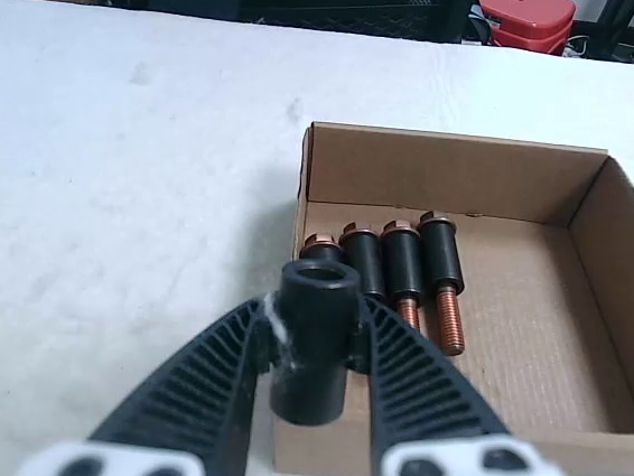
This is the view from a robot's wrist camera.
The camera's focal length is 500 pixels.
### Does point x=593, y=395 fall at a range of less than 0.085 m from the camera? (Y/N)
N.

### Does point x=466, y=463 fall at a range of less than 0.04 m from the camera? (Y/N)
N.

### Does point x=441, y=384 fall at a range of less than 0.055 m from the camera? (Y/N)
N.

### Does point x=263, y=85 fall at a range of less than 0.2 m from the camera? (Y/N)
N.

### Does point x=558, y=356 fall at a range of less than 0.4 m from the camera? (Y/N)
Y.

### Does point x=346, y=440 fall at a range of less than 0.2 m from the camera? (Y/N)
Y.

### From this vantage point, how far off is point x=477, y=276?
0.25 m.

